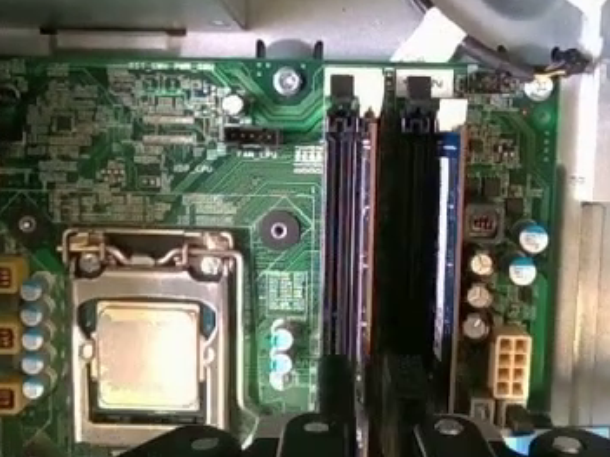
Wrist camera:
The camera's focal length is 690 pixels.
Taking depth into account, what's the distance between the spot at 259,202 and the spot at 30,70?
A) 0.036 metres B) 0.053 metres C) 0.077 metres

C

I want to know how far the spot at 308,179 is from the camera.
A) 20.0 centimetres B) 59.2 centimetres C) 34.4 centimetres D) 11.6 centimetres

A

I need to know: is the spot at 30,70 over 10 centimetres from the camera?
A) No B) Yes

B

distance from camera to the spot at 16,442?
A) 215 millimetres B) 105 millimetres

A

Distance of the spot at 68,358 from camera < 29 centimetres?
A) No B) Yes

B

